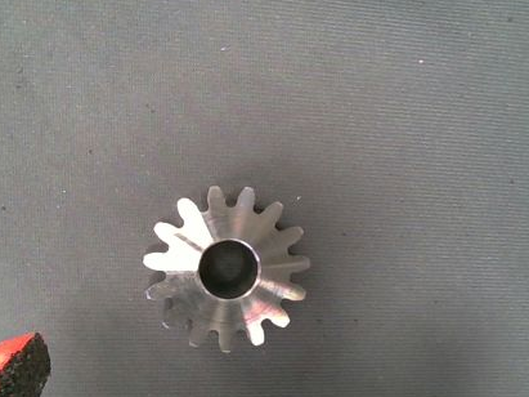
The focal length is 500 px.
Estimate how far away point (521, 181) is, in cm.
16.1
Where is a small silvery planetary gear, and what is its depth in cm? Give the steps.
Pixel: (228, 263)
Opposite edges: (147, 265), (300, 271)
Size in pixels = √((300 − 147)² + (271 − 265)²) = 153 px
True size ≈ 4.0 cm
Distance = focal length × true size ÷ size in pixels = 500 × 4.0 ÷ 153 = 13.1 cm
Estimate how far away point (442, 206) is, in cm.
15.7
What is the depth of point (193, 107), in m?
0.141
